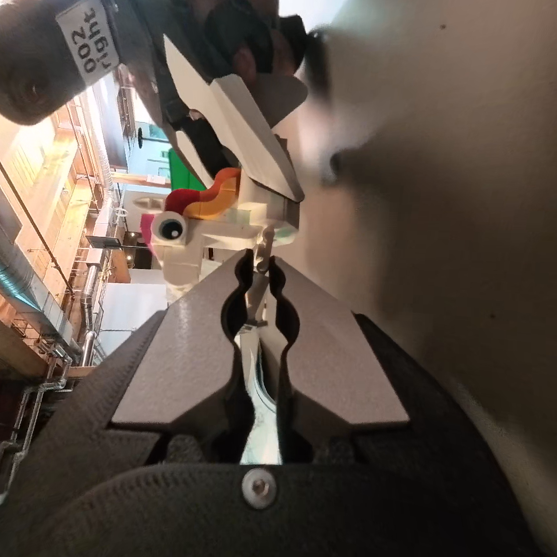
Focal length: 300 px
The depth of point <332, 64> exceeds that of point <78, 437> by 11.8 cm.
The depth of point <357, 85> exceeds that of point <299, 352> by 6.7 cm.
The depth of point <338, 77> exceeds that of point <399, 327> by 5.6 cm.
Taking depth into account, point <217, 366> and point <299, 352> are 2.2 cm apart.
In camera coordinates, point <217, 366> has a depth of 7.6 cm.
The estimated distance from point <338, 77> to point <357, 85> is 2.6 cm.
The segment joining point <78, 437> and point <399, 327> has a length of 10.2 cm.
